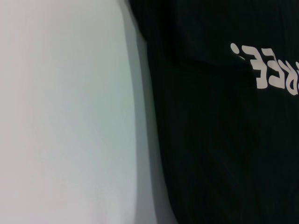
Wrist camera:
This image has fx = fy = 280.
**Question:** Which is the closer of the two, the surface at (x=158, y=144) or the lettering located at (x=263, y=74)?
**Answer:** the surface at (x=158, y=144)

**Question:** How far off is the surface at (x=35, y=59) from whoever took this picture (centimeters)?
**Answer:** 17.0 cm

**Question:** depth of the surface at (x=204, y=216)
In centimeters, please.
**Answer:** 21.0 cm

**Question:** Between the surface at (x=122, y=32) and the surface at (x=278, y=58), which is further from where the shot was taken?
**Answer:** the surface at (x=278, y=58)

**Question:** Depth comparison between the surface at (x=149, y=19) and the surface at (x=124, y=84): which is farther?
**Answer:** the surface at (x=149, y=19)

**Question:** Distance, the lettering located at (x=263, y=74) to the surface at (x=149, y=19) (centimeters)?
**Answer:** 16.4 cm

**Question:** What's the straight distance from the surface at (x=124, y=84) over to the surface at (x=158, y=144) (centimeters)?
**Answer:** 5.1 cm

